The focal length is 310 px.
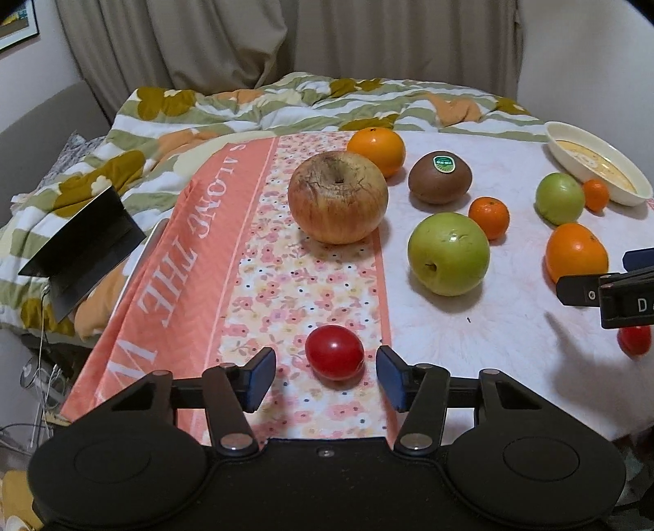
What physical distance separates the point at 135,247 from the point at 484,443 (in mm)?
693

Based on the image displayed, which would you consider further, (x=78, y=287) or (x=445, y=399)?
(x=78, y=287)

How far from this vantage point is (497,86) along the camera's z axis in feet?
3.677

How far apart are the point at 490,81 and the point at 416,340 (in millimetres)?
1633

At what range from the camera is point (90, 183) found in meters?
0.664

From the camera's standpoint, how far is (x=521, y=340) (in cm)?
16.7

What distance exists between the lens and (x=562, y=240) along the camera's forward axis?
17.1cm

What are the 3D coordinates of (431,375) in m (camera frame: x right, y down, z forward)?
(0.036, 0.031, 0.097)

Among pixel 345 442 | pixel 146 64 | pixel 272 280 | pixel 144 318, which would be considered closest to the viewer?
pixel 345 442

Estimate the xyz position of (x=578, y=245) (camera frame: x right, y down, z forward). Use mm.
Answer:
(179, -28, 161)

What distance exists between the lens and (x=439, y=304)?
7.57 inches

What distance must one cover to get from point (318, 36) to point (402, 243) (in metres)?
1.348

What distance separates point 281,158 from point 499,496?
14.04 inches

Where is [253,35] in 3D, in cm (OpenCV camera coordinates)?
(-30.3, -103.5, 92.1)

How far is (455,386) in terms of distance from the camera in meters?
0.094

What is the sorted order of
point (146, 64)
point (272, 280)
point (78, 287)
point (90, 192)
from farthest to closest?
point (146, 64)
point (90, 192)
point (78, 287)
point (272, 280)

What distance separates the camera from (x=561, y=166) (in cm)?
30.1

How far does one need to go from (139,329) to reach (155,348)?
1.6 cm

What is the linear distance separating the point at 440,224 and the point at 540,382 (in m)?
0.118

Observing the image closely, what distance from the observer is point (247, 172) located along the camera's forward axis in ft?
1.024

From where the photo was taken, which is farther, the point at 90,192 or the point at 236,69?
the point at 236,69

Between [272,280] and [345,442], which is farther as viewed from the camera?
[272,280]

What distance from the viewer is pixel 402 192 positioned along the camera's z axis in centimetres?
27.0
